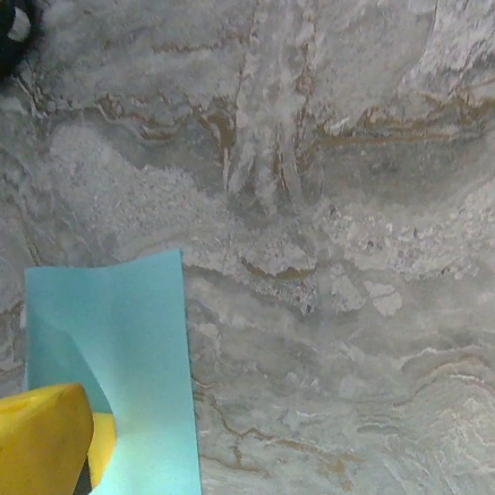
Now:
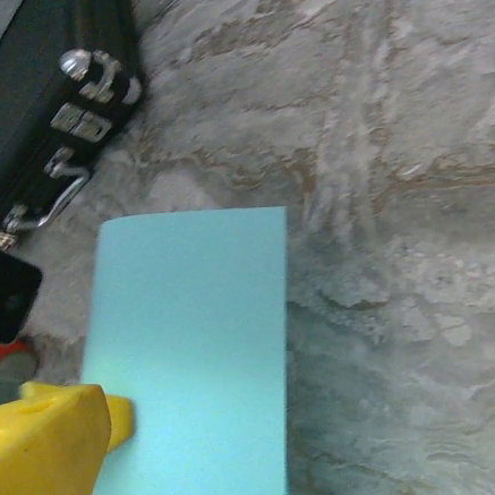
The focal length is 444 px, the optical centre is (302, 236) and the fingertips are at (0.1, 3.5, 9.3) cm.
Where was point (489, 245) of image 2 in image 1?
[421, 207]
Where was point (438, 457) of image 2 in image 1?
[368, 429]
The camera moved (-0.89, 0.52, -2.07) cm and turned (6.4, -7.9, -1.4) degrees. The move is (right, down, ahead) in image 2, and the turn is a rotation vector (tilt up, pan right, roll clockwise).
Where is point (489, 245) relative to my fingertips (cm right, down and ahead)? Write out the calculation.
Same point in image 1: (421, 207)
Lens distortion: small
Without the rotation = (421, 207) rotated by (-6.4, 7.9, 1.4) degrees = (490, 260)
Shift in y = 260 - 245 = 15 px
Pixels from centre = 260 - 236 = 24 px
Depth = (focal length * move down - pixels from centre * move ahead) / shift = (444 * 0.52 - 24 * (-2.07)) / 15 = (230.88 - (-49.68)) / 15 = 280.56 / 15 = 18.7 cm
Right of the camera = (x - centre x) * depth / focal length = (489 - 302) * 18.7 / 444 = 7.9 cm
Down from the camera = (y - centre y) * depth / focal length = (245 - 236) * 18.7 / 444 = 0.4 cm
Offset = (right, down, depth) - fingertips = (7.9, 0.4, 18.7) - (0.1, 3.5, 9.3) = (7.8, -3.1, 9.4) cm
Between the fingers? no
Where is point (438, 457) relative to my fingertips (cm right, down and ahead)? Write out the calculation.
Same point in image 1: (368, 429)
Lens distortion: small
Without the rotation = (368, 429) rotated by (-6.4, 7.9, 1.4) degrees = (432, 501)
Shift in y = 501 - 457 = 44 px
Pixels from centre = 501 - 236 = 265 px
Depth = (focal length * move down - pixels from centre * move ahead) / shift = (444 * 0.52 - 265 * (-2.07)) / 44 = (230.88 - (-548.55)) / 44 = 779.43 / 44 = 17.7 cm
Right of the camera = (x - centre x) * depth / focal length = (438 - 302) * 17.7 / 444 = 5.4 cm
Down from the camera = (y - centre y) * depth / focal length = (457 - 236) * 17.7 / 444 = 8.8 cm
Offset = (right, down, depth) - fingertips = (5.4, 8.8, 17.7) - (0.1, 3.5, 9.3) = (5.3, 5.3, 8.4) cm
Between the fingers? no
